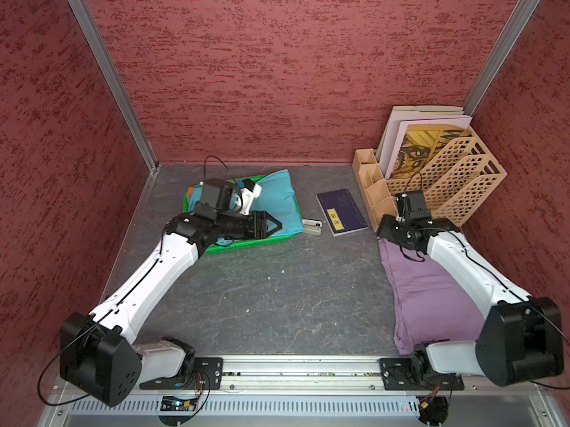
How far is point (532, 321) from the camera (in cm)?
46.0
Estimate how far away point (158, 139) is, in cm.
117.2
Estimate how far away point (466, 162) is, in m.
0.911
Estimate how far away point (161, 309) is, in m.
0.857
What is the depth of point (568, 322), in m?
0.690
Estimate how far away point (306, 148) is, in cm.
121.0
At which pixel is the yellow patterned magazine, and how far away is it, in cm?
(420, 144), 99.6 cm
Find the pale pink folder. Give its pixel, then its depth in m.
(402, 117), 1.000 m
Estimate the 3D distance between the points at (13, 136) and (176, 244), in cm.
43.8
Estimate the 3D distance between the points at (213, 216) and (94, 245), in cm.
52.9
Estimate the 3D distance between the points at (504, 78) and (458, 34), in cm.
19.5
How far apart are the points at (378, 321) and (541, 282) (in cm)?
42.5
